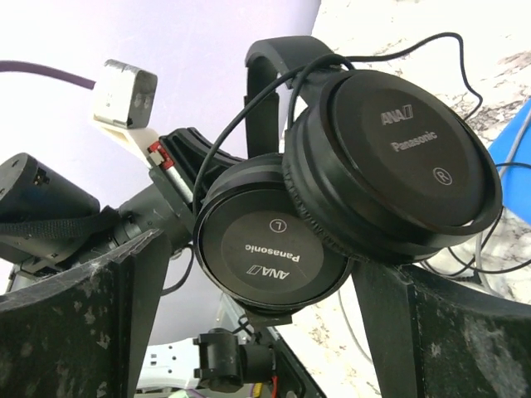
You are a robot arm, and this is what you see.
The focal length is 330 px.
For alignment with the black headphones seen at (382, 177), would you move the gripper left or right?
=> right
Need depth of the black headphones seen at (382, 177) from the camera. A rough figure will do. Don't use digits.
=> nine centimetres
